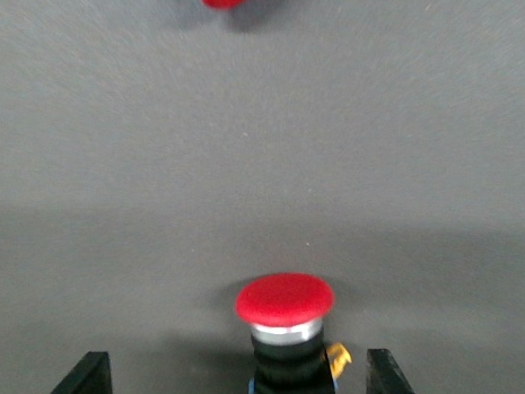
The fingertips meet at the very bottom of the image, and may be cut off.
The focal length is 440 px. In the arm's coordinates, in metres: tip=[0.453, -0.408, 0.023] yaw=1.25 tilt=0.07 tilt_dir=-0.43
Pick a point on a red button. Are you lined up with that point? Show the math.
Red button: at (286, 358)
Where the gripper would land: (244, 347)
Offset right in the image: about 0.018 m
Offset up in the image: about 0.005 m (measured parallel to the ground, though from here the point appears below the landing spot)
Image right, in the arm's axes = (cos(yaw), sin(yaw)) = (cos(1.25), sin(1.25)) = (0.315, 0.949)
Image up, in the arm's axes = (-sin(yaw), cos(yaw)) = (-0.949, 0.315)
Move = offset right * image right + offset up * image up = 0.018 * (0.315, 0.949) + 0.005 * (-0.949, 0.315) = (0.001, 0.019) m
Goal = tip + move = (0.453, -0.408) + (0.001, 0.019) = (0.454, -0.389) m
Distance to move = sqrt(0.001^2 + 0.019^2) = 0.019 m
Lined up (within 0.02 m)? 0.019 < 0.02, so yes
